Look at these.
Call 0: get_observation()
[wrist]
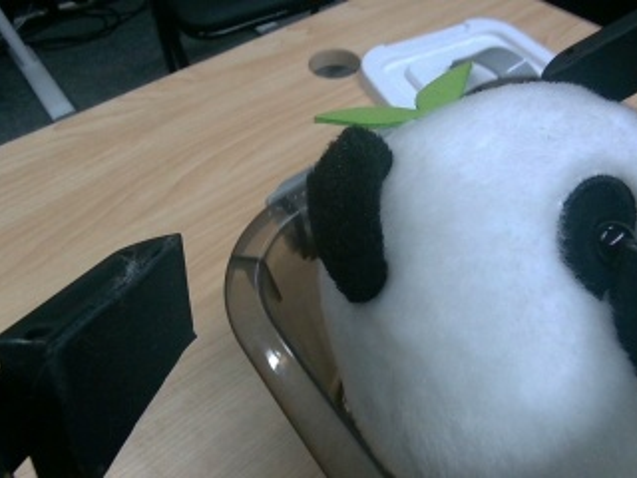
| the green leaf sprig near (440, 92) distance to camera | 13.8 cm |
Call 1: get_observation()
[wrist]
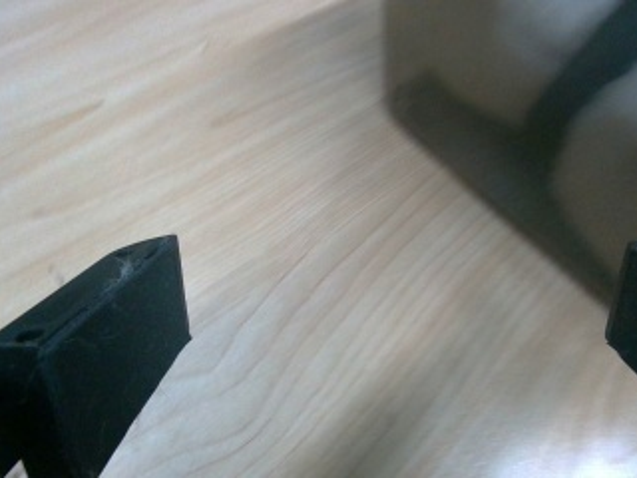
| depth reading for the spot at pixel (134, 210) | 20.0 cm |
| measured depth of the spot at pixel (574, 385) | 15.1 cm |
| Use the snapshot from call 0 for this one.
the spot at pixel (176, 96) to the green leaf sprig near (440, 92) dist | 30.4 cm |
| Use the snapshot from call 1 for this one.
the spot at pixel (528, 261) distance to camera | 18.0 cm |
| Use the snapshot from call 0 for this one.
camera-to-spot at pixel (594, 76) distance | 13.0 cm |
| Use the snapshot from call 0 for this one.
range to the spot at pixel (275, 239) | 13.2 cm |
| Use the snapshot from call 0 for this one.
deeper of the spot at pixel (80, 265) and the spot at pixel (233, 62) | the spot at pixel (233, 62) |
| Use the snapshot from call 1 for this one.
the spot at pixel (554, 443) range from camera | 14.1 cm |
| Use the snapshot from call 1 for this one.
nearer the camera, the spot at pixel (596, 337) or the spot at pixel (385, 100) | the spot at pixel (596, 337) |
